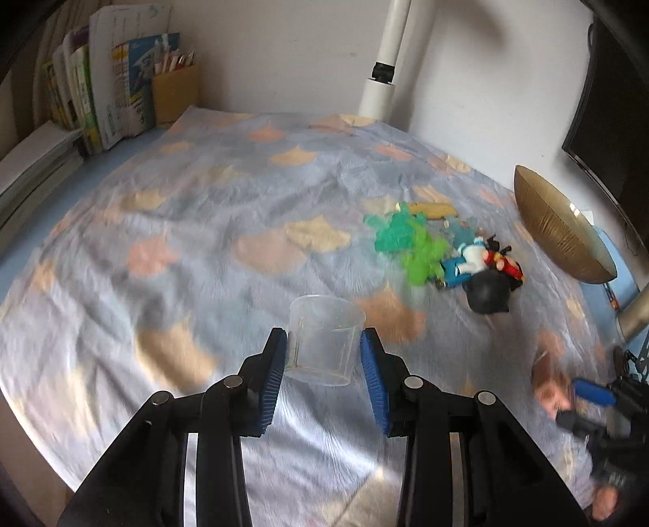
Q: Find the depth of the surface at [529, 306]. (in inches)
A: Depth: 7.5 in.
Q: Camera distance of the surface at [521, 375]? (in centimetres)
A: It's roughly 14.1 cm from the lens.
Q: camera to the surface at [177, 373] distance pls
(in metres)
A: About 0.116 m from the camera.
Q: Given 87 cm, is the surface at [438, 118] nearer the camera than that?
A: Yes
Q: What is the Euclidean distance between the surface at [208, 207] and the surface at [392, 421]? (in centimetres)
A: Best guess: 22.1 cm.
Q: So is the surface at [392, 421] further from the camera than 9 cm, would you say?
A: No
